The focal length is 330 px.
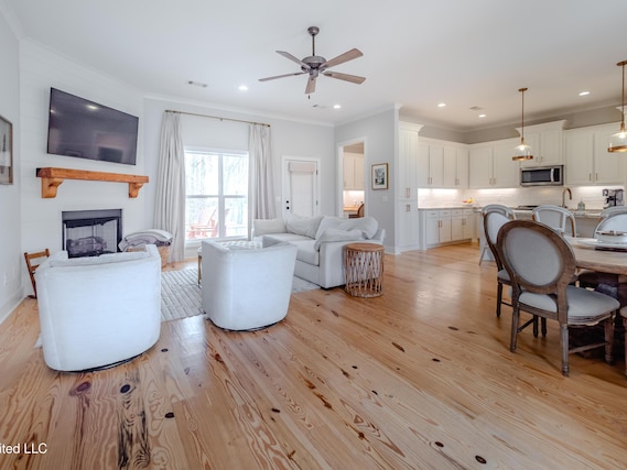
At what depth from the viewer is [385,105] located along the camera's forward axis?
6.41 metres

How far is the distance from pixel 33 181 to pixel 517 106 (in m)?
8.07

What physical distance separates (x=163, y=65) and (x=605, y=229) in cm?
534

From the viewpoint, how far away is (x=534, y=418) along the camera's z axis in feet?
5.63

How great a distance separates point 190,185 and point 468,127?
690cm

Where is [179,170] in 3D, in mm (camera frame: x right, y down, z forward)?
(-2373, -1146, 5737)

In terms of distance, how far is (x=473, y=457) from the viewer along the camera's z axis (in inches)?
57.2

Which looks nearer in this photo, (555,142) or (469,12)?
(469,12)

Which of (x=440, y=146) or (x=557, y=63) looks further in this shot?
(x=440, y=146)

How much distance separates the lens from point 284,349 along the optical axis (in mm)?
2492

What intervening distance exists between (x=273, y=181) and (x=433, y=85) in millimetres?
3371

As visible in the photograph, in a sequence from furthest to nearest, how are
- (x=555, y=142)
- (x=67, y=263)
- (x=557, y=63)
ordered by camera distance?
(x=555, y=142) → (x=557, y=63) → (x=67, y=263)

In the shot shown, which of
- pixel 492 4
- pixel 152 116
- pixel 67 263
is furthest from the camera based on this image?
pixel 152 116

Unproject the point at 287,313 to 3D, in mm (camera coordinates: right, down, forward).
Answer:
(-260, 756, 3185)

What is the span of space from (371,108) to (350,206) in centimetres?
348

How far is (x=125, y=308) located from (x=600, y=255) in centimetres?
316

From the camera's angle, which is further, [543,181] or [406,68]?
[543,181]

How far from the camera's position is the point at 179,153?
5.73 meters

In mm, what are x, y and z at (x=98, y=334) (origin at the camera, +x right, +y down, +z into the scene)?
(-1389, 640, 2086)

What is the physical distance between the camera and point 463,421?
1.70 metres

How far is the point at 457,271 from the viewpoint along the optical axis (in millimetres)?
5150

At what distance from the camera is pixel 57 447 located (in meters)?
1.45

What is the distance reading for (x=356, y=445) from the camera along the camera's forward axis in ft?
4.98
